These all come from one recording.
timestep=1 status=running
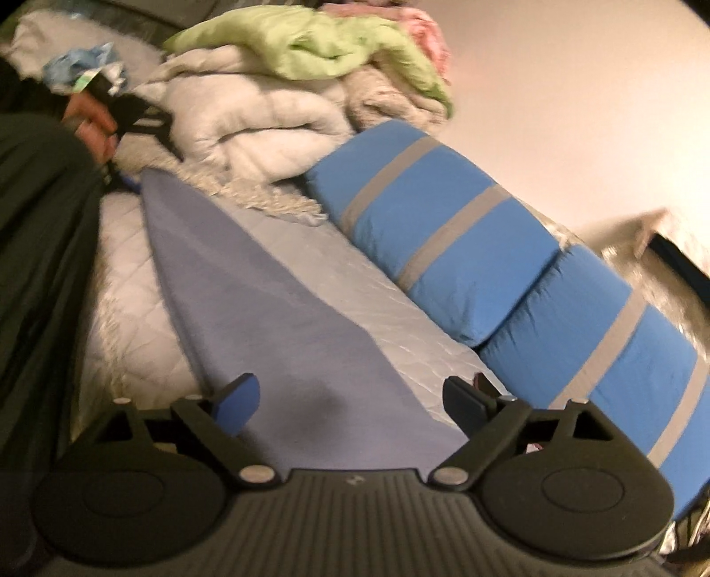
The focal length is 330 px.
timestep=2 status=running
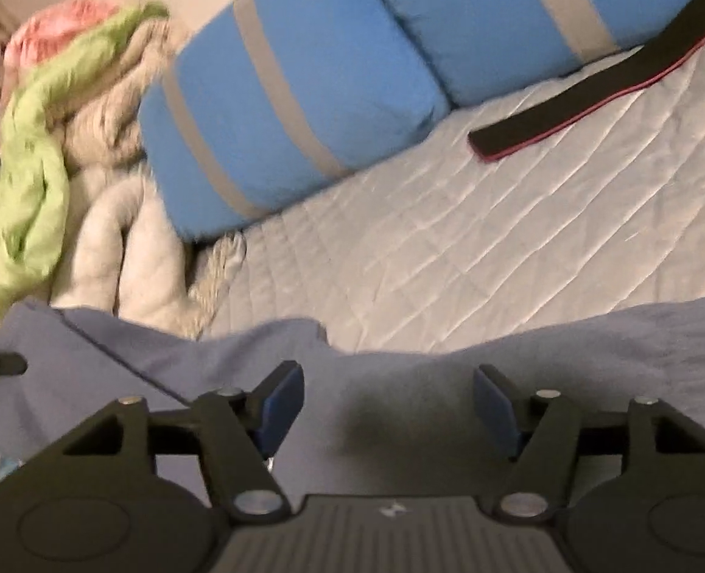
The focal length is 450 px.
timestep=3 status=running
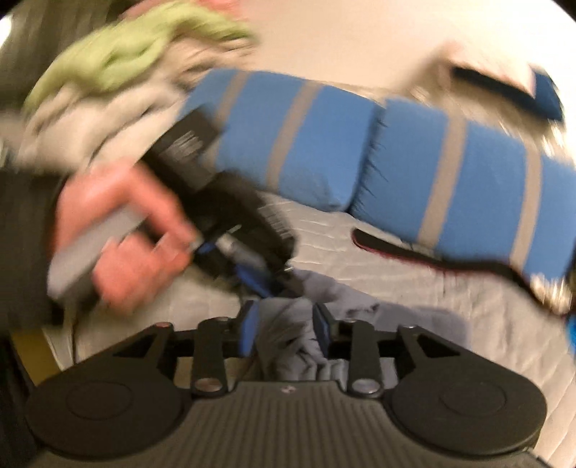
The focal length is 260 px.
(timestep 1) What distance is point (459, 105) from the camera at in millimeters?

1011

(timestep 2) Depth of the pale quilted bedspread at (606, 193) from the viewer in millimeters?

271

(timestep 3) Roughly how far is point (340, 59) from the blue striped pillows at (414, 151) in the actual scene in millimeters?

582

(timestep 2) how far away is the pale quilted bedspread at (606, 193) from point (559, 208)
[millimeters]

39

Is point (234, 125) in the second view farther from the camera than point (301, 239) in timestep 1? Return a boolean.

true

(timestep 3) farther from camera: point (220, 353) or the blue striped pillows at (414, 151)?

blue striped pillows at (414, 151)

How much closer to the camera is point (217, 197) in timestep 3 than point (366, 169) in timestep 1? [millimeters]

530

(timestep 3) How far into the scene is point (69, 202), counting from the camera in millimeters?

122

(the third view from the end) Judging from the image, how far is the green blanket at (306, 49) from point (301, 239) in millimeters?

408

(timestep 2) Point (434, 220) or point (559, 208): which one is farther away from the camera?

point (434, 220)

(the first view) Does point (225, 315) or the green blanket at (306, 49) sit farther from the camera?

green blanket at (306, 49)

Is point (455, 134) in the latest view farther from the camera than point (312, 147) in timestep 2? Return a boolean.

false

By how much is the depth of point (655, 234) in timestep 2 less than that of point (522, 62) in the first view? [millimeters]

623

